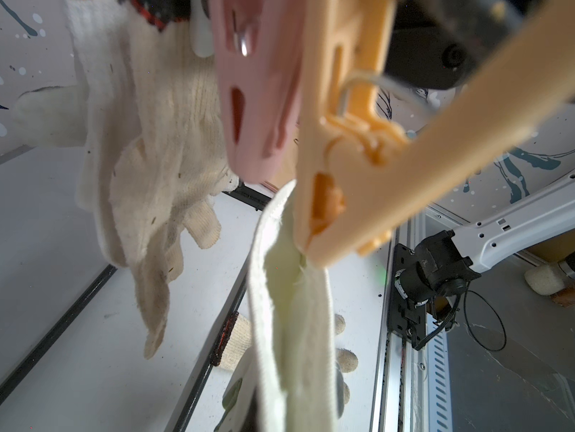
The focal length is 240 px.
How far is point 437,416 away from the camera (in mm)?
391

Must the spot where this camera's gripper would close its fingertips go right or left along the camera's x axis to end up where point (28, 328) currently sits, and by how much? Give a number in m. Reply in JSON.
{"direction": "left", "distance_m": 0.317}

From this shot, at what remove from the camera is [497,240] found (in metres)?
0.36

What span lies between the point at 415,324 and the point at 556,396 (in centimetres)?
30.0

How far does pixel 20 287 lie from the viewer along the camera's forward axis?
12.21 inches

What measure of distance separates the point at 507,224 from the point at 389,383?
286mm

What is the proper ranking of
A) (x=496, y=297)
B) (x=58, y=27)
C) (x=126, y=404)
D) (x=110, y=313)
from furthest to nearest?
(x=496, y=297) > (x=58, y=27) > (x=110, y=313) > (x=126, y=404)

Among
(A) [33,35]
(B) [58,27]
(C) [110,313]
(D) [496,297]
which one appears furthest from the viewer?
(D) [496,297]

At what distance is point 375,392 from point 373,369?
0.03 m

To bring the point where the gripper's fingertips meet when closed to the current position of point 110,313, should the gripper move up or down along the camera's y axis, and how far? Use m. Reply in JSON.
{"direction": "down", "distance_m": 0.076}

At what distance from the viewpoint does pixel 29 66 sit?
1.369ft

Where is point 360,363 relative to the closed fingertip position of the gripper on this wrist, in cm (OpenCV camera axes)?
(12.1, 17.5, 30.6)

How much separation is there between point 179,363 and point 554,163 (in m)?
0.84

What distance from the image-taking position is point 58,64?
0.46 m

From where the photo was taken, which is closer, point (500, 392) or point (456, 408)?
point (456, 408)

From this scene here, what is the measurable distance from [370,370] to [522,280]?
0.54 meters

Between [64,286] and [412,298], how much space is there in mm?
575

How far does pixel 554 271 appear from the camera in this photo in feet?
1.98

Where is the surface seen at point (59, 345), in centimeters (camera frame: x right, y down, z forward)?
(-28.1, 15.0, 29.1)

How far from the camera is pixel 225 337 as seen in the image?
1.109 ft

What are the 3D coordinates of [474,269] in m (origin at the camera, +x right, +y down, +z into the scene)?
(0.285, 0.076, 0.382)

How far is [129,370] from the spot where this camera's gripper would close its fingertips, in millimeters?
312

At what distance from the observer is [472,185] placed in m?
0.66

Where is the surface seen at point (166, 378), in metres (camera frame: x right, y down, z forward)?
(-0.155, 0.194, 0.308)

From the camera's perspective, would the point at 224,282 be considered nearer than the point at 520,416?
Yes

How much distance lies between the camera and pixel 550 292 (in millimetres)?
622

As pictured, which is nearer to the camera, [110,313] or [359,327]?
[110,313]
